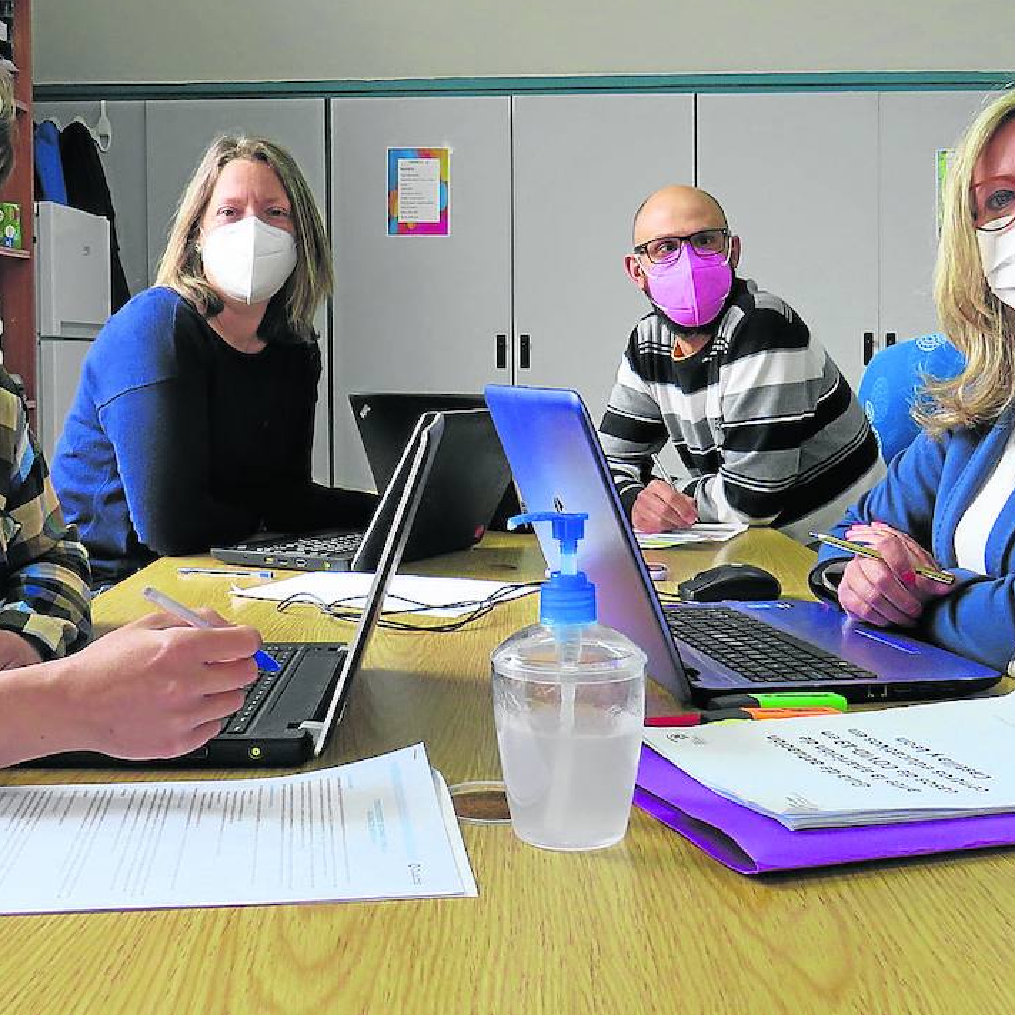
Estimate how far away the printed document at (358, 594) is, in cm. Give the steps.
Endpoints: (239, 588), (521, 596)
Real size ≈ 32.9 cm
Size in pixels = sqrt((521 - 239)^2 + (596 - 588)^2) = 282 px
Focal length ≈ 1350 px
Distance = focal length * real size / size in pixels = 1350 * 32.9 / 282 = 157.5 cm
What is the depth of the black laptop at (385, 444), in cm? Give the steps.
Endpoints: (349, 395), (516, 510)
Real size ≈ 30.8 cm
Size in pixels = sqrt((516 - 349)^2 + (510 - 395)^2) = 203 px
Distance = focal length * real size / size in pixels = 1350 * 30.8 / 203 = 204.8 cm
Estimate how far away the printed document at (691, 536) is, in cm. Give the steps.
Endpoints: (636, 539), (748, 528)
Real size ≈ 17.7 cm
Size in pixels = sqrt((748 - 636)^2 + (539 - 528)^2) = 113 px
Distance = focal length * real size / size in pixels = 1350 * 17.7 / 113 = 211.5 cm
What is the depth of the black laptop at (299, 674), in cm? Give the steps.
Endpoints: (50, 766), (443, 415)
Real size ≈ 38.8 cm
Size in pixels = sqrt((443 - 50)^2 + (766 - 415)^2) = 527 px
Distance = focal length * real size / size in pixels = 1350 * 38.8 / 527 = 99.4 cm
